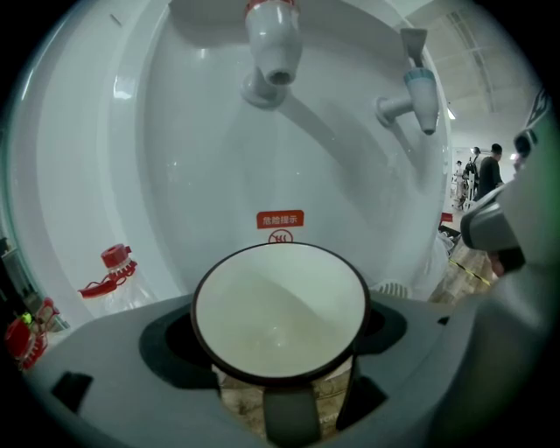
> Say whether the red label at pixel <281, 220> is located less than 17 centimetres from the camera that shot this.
Yes
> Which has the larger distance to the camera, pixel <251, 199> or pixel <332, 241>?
pixel <332, 241>
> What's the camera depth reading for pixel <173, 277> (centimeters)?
8.0
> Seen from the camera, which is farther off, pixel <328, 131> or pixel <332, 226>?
pixel <332, 226>
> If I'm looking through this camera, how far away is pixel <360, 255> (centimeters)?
11.1
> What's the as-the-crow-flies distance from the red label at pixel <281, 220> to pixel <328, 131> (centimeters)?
6.8
